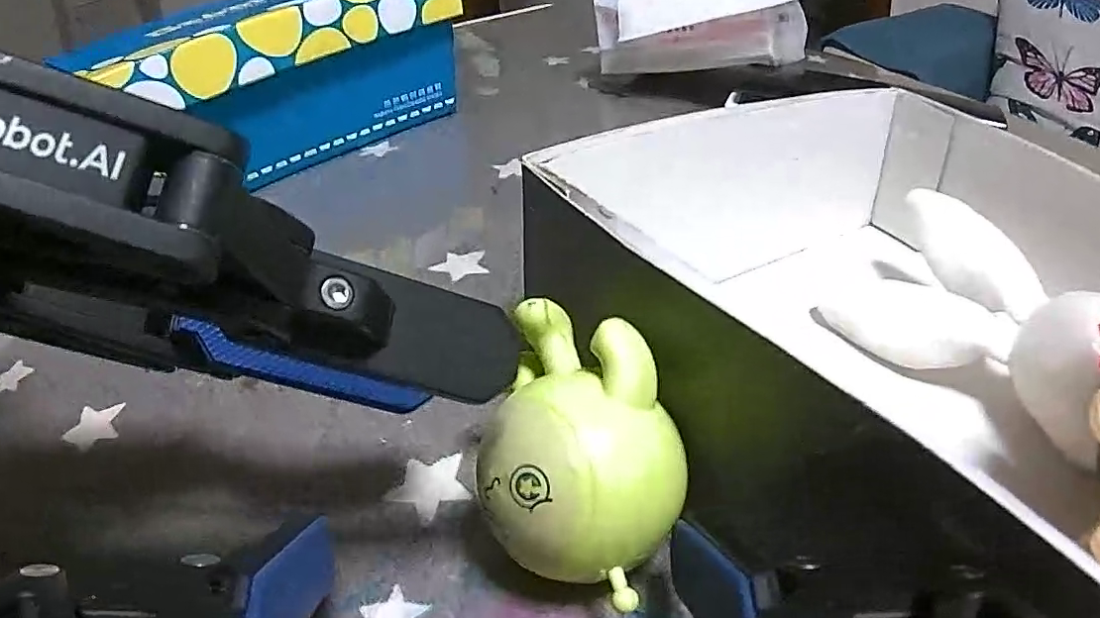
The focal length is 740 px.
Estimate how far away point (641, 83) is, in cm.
49.5
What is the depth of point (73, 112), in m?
0.076
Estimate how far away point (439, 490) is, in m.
0.211
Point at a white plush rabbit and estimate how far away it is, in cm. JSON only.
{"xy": [989, 310], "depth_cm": 20.4}
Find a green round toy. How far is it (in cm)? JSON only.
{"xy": [582, 475], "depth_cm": 15.0}
